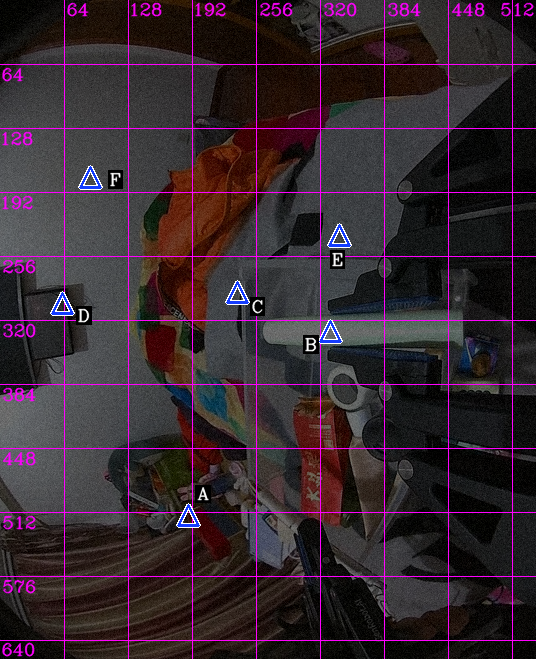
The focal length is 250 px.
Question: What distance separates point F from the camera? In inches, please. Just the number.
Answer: 40.3

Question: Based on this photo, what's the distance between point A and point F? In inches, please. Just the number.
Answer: 78.9

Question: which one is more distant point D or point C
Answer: point D

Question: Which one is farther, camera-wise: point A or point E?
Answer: point A

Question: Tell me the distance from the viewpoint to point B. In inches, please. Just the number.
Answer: 4.6

